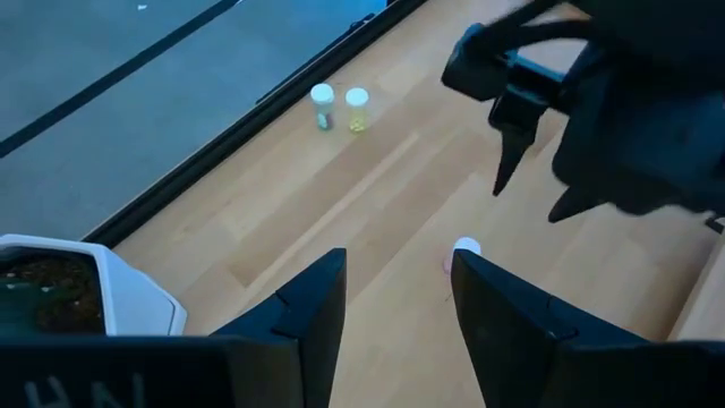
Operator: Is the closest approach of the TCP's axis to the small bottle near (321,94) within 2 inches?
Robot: No.
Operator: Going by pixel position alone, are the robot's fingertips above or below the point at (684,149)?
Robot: The robot's fingertips appear below the point at (684,149) in the 2D image.
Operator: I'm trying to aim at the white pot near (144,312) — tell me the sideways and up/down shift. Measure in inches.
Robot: 7.8 inches to the left and 5.3 inches down should do it.
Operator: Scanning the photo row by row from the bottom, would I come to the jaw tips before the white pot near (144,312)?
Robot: No.
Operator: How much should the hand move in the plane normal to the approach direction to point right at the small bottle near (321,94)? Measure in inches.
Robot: To line the gripper up with the small bottle near (321,94) in its own frame, it should move 2.5 inches to the left and 1.3 inches up.
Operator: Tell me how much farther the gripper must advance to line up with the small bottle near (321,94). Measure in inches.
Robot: Roughly 14.0 inches ahead of the tips.
